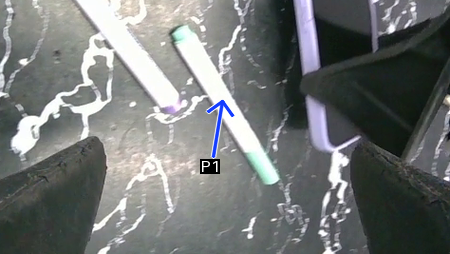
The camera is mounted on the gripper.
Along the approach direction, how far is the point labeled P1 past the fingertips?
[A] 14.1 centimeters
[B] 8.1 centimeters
B
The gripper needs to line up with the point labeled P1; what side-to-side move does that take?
Left: 0.4 centimeters
